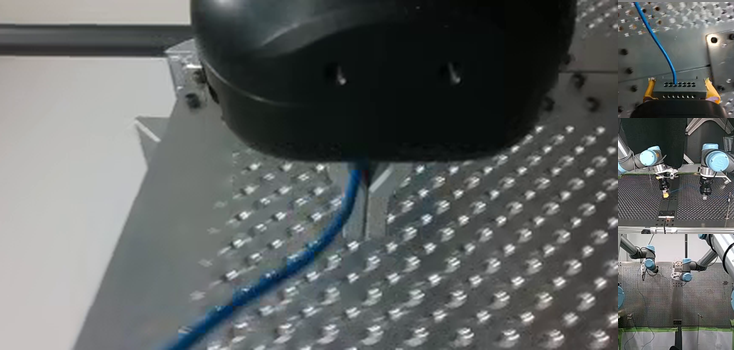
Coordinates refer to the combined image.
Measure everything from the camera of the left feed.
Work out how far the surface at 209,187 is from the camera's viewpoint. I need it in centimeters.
about 30.1 centimeters
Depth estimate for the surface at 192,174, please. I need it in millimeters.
about 309 millimeters
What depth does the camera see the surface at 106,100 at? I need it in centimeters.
about 43.6 centimeters
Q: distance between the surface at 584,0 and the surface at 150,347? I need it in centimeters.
about 46.0 centimeters
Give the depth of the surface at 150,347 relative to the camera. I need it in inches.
about 8.9 inches
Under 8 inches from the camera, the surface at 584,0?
nope
